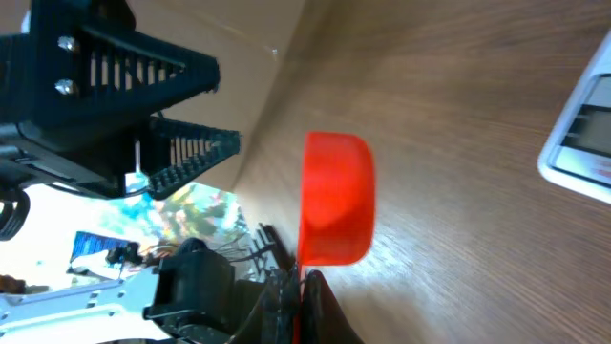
### Work out how far the surface at (231, 287) is from the camera's viewpoint. Give it in inches.
13.2 in

### Which one's further back, the surface at (206, 146) or the surface at (300, 33)?
the surface at (300, 33)

### Give the depth of the surface at (490, 122) relative to the camera. Give it in inches.
9.5 in

### Let me know the depth of the surface at (533, 180). Give it in inches.
8.0 in

### how far away is the surface at (179, 44) from the camera in this shot
Give it in inches.
29.5 in

### The surface at (63, 161) — depth, in inches?
5.6 in

### Find the distance between the surface at (206, 146) and the surface at (490, 122). Give it in inches.
8.8 in

